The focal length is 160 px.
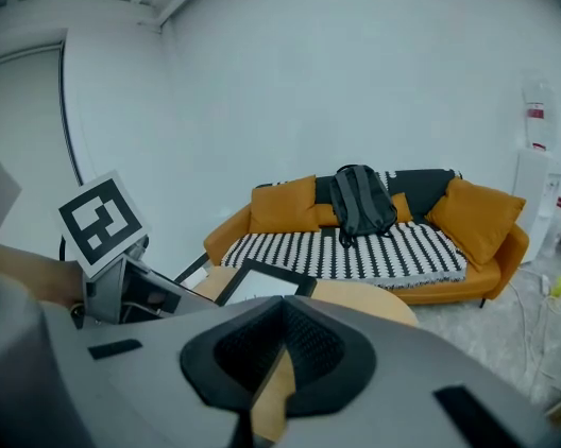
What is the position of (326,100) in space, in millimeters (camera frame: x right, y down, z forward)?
(296, -795, 855)

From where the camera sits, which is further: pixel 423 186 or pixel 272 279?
pixel 423 186

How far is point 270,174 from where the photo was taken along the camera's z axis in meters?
1.26

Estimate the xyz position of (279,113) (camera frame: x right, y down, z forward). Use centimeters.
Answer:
(-0.5, -78.8, 100.3)

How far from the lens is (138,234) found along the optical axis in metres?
0.11

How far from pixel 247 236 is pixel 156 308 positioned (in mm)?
1027

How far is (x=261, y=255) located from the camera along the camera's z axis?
36.13 inches

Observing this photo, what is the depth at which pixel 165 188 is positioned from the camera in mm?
1232

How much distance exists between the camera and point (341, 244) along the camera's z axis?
2.675 feet

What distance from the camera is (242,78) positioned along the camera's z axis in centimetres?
94.8

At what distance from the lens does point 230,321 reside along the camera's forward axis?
0.238 feet

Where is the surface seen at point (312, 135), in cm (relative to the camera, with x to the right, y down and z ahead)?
(22.1, -60.6, 100.0)

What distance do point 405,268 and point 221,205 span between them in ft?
5.30

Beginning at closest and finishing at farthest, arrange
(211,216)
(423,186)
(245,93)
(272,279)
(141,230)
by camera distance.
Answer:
(141,230)
(272,279)
(423,186)
(245,93)
(211,216)

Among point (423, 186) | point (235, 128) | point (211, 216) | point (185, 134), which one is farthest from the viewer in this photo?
point (211, 216)

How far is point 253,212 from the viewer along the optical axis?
1184 millimetres

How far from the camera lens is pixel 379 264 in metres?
0.64

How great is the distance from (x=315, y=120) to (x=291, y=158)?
31.6cm

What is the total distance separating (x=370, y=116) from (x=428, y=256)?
86.2cm

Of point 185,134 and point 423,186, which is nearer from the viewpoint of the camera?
point 423,186

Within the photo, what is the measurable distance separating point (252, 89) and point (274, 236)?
43.28 inches

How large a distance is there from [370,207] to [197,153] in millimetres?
1607

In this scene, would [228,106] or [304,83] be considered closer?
[304,83]
